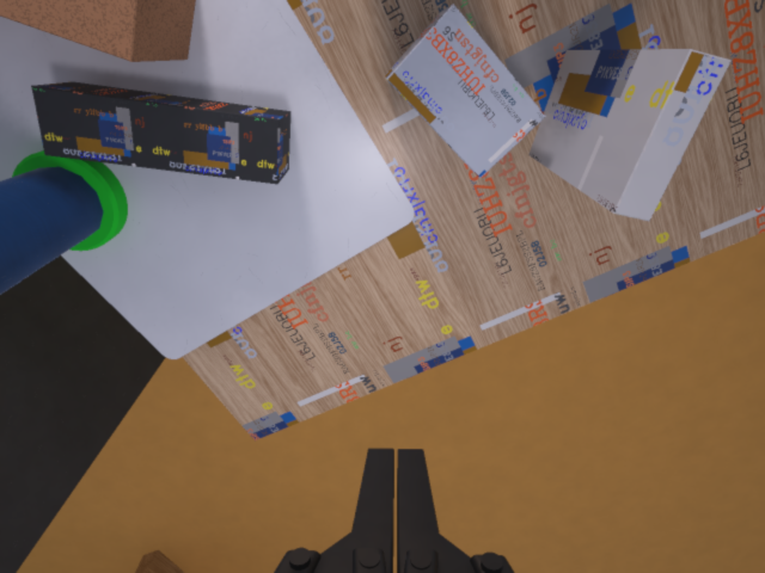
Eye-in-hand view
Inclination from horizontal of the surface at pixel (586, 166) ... 90 degrees
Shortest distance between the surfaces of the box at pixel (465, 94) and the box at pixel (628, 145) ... 0.8 inches
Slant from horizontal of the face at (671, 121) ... 0 degrees
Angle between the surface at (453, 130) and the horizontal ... 0 degrees
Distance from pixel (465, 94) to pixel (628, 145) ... 4.5 inches
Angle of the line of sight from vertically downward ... 27 degrees
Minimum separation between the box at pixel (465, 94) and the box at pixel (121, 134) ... 3.3 inches
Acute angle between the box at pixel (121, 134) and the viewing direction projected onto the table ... 82 degrees
